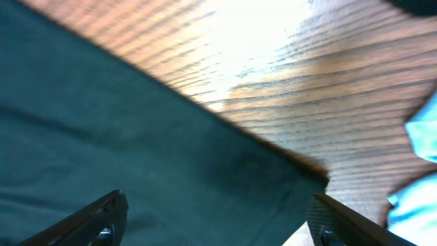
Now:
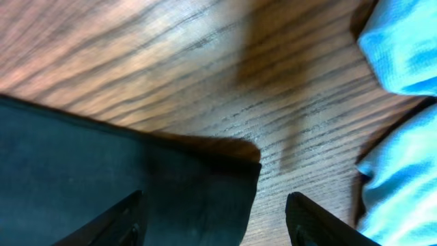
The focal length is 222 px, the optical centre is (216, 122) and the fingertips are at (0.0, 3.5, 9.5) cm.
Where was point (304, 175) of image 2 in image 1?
[350, 195]
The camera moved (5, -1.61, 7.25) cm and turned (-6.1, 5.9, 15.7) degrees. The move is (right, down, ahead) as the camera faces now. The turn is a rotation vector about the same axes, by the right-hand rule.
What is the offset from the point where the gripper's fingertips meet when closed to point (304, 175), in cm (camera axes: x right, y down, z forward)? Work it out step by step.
In image 1: (350, 195)
Lens distortion: small
Corrected for the turn = (350, 195) rotated by (6.1, -5.9, -15.7) degrees = (329, 134)
Parallax in y = 134 − 175 = -41 px
Pixels from centre = 134 − 122 = 12 px
Depth = (focal length × move down − pixels from centre × move ahead) ÷ parallax = (222 × (-1.61) − 12 × 7.25) ÷ (-41) = (-357.42 − 87) ÷ (-41) = -444.42 ÷ (-41) = 10.8 cm
Right of the camera = (x − centre x) × depth ÷ focal length = (304 − 216) × 10.8 ÷ 222 = 4.3 cm
Down from the camera = (y − centre y) × depth ÷ focal length = (175 − 122) × 10.8 ÷ 222 = 2.6 cm
From the fingertips = (right, down, depth) − fingertips = (4.3, 2.6, 10.8) − (0.0, 3.5, 9.5) = (4.3, -0.9, 1.3) cm
Between the fingers? no
